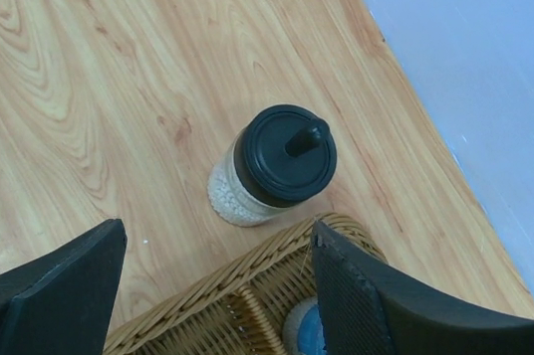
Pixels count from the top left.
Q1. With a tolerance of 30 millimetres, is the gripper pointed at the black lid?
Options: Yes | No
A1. No

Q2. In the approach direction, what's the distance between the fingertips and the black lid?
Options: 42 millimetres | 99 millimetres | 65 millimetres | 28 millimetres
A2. 99 millimetres

